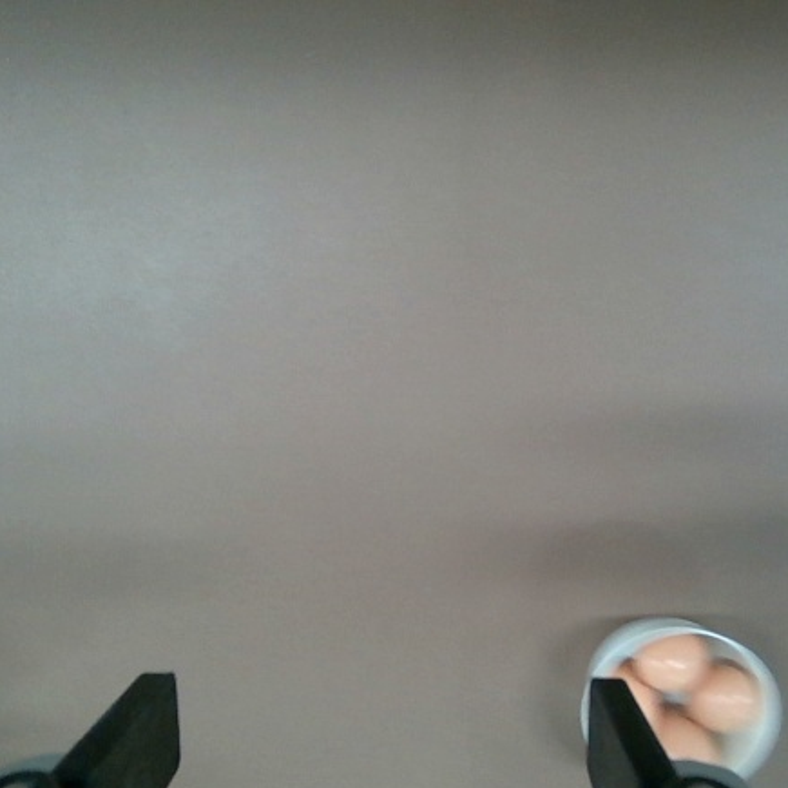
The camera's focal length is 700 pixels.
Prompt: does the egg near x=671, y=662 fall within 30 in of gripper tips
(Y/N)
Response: Y.

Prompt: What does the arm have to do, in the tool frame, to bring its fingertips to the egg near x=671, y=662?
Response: Right: 6.3 in, down: 4.4 in, forward: 10.2 in.

